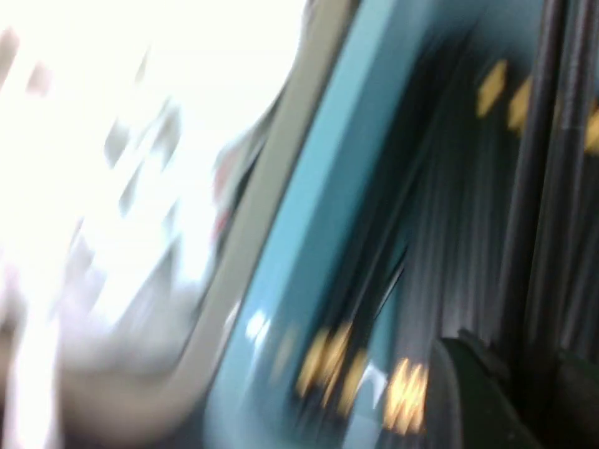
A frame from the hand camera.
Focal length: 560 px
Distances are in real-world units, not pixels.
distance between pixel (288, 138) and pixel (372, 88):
2.6 in
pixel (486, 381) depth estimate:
3.7 in
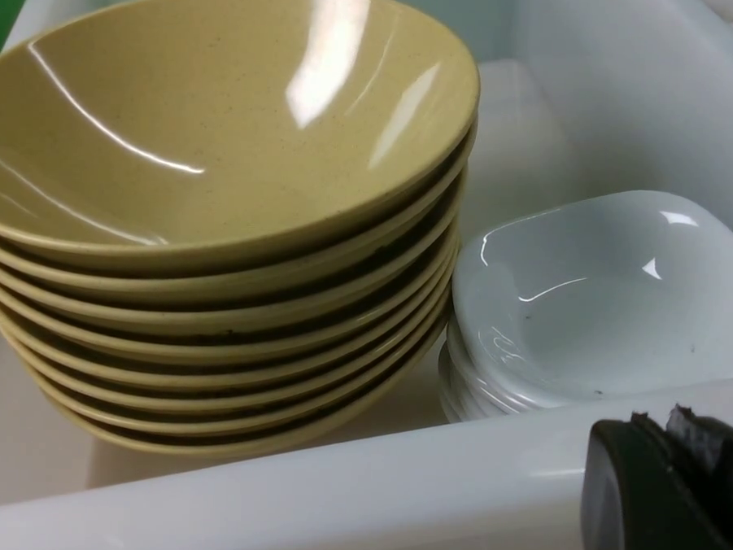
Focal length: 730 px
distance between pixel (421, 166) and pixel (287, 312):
2.7 in
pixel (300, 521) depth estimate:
8.1 in
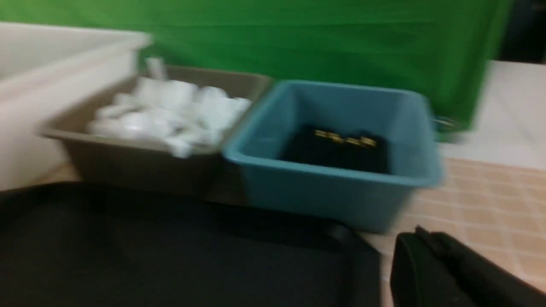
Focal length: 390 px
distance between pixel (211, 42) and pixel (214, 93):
6.3 in
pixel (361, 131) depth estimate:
25.5 in
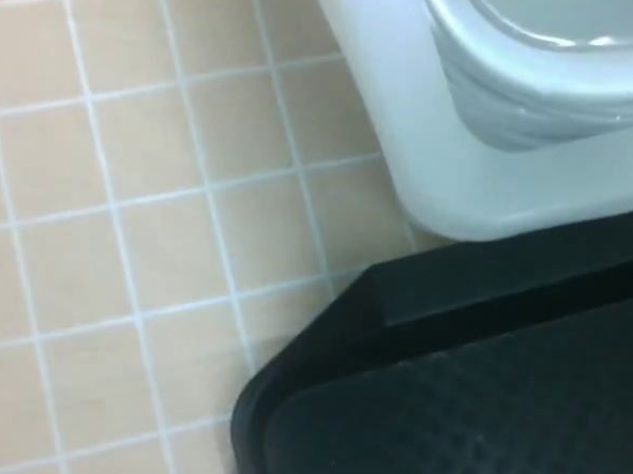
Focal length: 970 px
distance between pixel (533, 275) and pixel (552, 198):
3.7 in
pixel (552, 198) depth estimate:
11.0 in
